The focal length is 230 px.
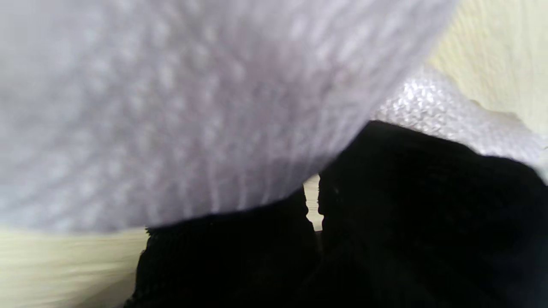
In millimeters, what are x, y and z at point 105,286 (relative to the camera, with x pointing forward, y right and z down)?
(185, -137, 107)

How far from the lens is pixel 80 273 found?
15.5cm

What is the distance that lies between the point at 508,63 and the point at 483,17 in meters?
0.051

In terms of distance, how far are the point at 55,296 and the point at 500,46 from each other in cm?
31.9

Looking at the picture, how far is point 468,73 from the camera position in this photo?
11.9 cm

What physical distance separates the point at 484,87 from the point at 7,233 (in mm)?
254

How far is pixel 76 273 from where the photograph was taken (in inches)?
6.03

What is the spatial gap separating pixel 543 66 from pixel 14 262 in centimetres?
31.8

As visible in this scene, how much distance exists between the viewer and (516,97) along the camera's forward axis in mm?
154

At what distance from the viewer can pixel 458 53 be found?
0.104m

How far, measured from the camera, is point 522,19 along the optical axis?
0.317ft

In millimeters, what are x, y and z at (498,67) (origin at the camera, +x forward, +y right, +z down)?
(121, 118, -45)

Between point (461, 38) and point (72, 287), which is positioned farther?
point (72, 287)

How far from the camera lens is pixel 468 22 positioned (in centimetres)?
9.2

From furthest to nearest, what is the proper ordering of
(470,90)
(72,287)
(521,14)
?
(72,287) > (470,90) > (521,14)

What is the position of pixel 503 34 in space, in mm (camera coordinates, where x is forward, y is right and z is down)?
(102, 102, -53)

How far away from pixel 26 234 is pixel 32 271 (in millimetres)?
50

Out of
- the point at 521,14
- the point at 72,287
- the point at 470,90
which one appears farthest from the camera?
the point at 72,287

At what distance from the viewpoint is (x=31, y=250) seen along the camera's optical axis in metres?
0.117

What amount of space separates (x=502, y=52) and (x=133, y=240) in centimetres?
22.5

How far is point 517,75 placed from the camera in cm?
13.3

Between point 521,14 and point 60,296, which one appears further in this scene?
point 60,296
